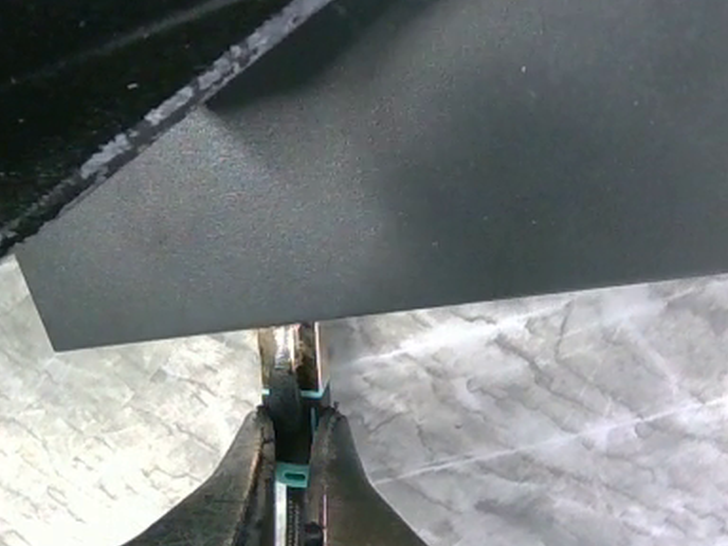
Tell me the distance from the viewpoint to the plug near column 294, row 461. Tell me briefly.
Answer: The plug near column 294, row 461 has a depth from the camera of 10.9 cm.
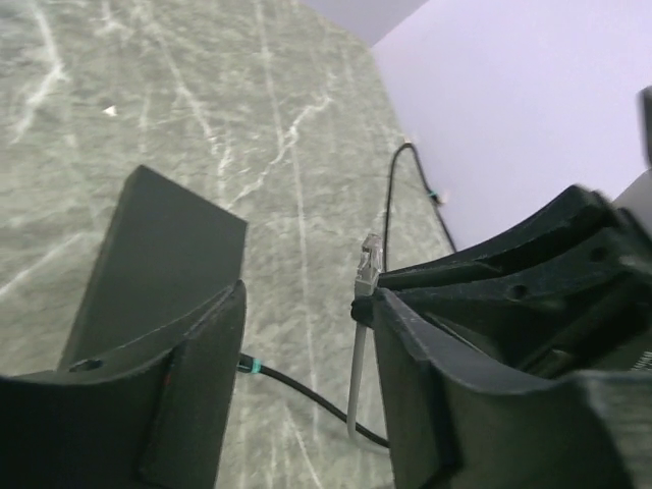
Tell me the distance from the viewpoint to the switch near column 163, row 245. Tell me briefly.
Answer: The switch near column 163, row 245 has a depth from the camera of 27.9 cm.
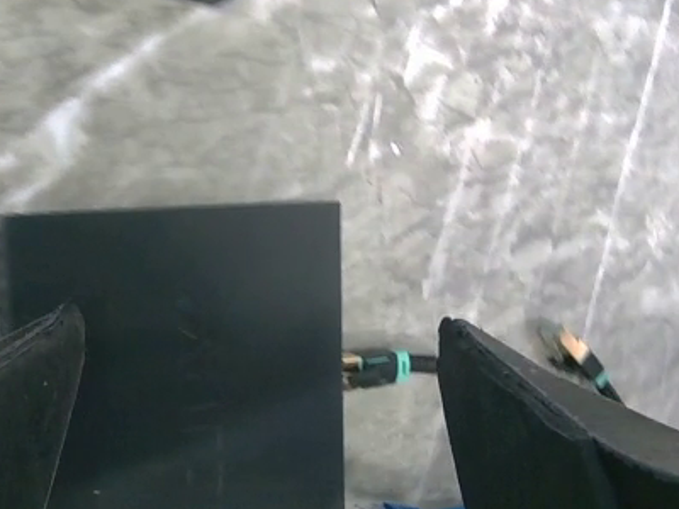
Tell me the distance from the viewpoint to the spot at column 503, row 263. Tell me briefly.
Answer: The spot at column 503, row 263 has a depth from the camera of 29.1 cm.
